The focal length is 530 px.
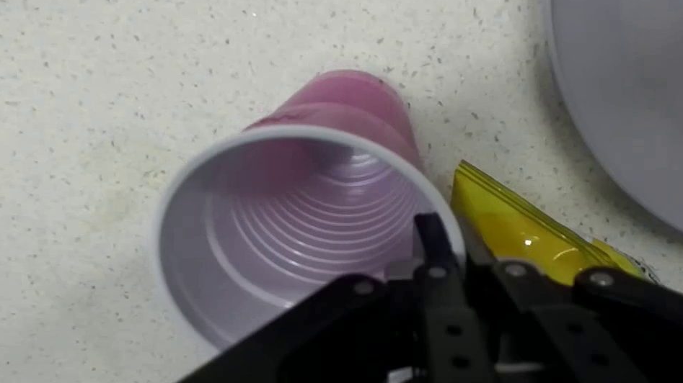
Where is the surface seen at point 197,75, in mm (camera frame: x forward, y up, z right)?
(260, 57, -71)

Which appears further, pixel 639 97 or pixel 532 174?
pixel 532 174

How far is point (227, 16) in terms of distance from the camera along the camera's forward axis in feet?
0.808

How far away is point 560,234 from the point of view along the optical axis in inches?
8.62

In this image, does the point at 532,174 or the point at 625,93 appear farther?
the point at 532,174

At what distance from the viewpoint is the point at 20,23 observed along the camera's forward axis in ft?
0.868

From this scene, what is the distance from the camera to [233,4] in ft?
0.800

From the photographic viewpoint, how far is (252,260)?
0.197m

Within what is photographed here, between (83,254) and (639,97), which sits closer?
(639,97)

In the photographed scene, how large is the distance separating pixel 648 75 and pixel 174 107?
0.220m

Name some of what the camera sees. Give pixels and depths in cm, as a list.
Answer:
- pink cup [308,227]: 21.7 cm
- yellow packet [524,227]: 22.2 cm

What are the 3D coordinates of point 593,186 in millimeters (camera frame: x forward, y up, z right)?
(250, 2, 120)

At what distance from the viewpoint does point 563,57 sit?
0.219 meters

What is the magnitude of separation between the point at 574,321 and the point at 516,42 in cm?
16.5

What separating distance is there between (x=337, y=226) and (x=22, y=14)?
0.190 meters

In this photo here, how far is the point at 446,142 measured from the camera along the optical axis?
25.3cm

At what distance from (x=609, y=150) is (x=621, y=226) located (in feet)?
0.150

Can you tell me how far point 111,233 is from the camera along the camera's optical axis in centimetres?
30.6
